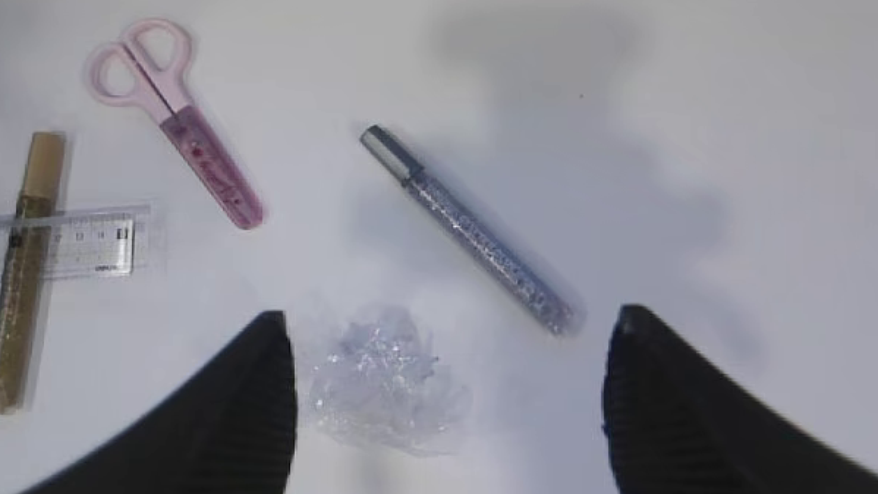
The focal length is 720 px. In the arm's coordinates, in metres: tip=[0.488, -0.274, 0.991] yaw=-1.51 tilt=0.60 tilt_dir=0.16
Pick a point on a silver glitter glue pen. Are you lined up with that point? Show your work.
Silver glitter glue pen: at (472, 229)
Spot straight below the gripper: (471, 309)
Error right in the picture ≈ 0.002 m
Error up in the picture ≈ 0.035 m
Picture right, in the arm's axes = (cos(yaw), sin(yaw)) = (cos(-1.51), sin(-1.51)) = (0.061, -0.998)
Picture up, in the arm's axes = (-sin(yaw), cos(yaw)) = (0.998, 0.061)
Move = error right × picture right + error up × picture up = 0.002 × (0.061, -0.998) + 0.035 × (0.998, 0.061) = (0.035, 0.000) m
Goal = tip + move = (0.488, -0.274) + (0.035, 0.000) = (0.523, -0.274) m
Distance to move = √(0.035² + 0.000²) = 0.035 m
Lined up (within 0.02 m)? 0.035 ≥ 0.02, so no
